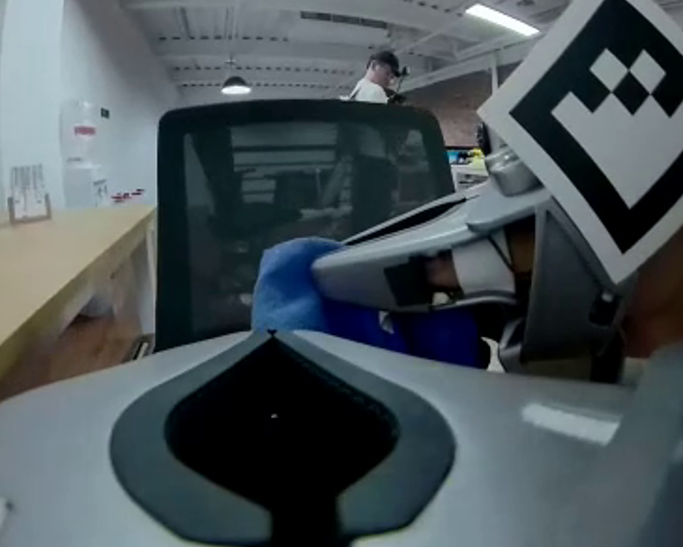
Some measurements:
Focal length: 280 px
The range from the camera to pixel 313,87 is 4.34 m.
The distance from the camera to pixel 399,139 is 0.46 m.
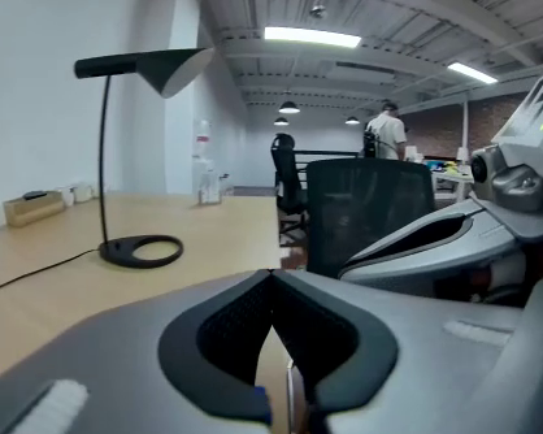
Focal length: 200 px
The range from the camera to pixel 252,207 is 0.84 m.
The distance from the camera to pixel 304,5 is 1.65 m.
